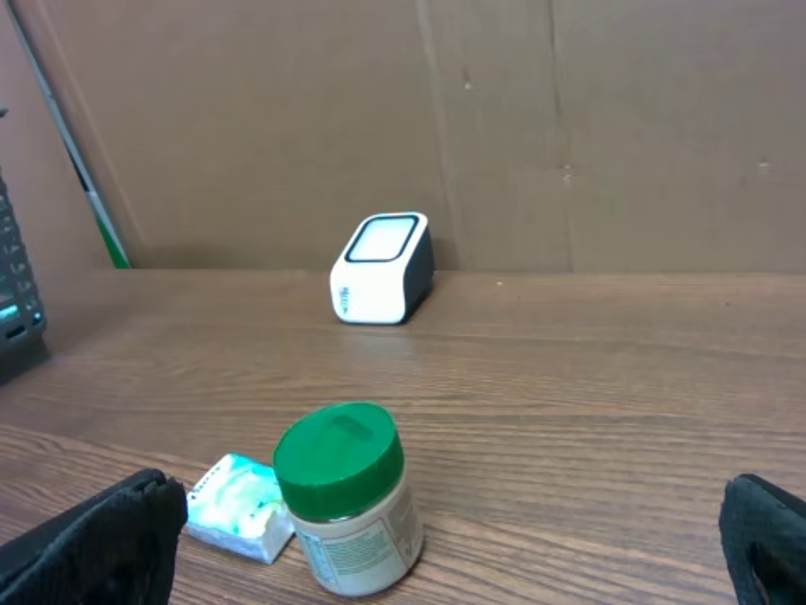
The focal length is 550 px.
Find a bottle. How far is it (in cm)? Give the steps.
Position in the image: (338, 456)
Edges: (292, 519), (407, 481)
Size in the image = √((407 − 292)² + (519 − 481)²) = 121 px
Real size ≈ 5.9 cm
Depth = focal length × real size / size in the image = 550 × 5.9 / 121 = 26.8 cm
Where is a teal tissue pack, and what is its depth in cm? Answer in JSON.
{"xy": [237, 510], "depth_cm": 32.6}
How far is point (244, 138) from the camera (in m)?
0.757
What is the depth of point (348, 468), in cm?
26.4
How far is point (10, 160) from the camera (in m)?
0.874
